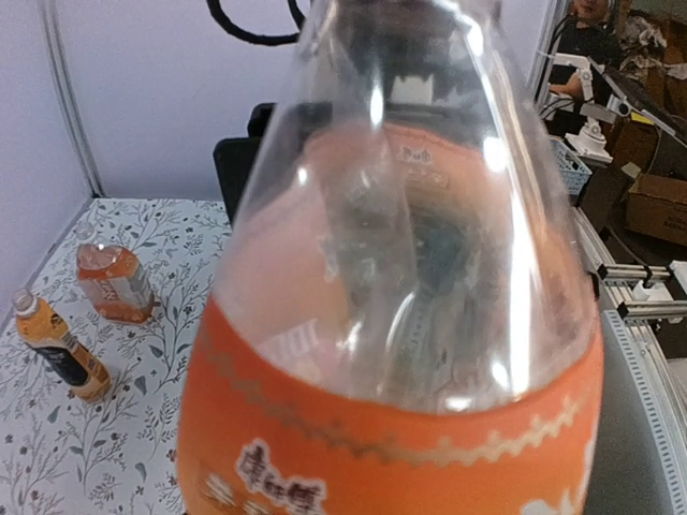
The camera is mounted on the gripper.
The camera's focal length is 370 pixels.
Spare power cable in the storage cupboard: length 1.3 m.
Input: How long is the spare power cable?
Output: 1.3 m
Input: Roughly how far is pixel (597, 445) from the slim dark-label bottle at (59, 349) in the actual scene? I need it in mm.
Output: 751
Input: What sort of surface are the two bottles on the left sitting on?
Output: white surface with a grey leaf and floral print
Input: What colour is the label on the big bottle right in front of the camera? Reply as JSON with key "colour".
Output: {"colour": "orange"}
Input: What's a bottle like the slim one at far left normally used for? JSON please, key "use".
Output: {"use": "holding a drink"}
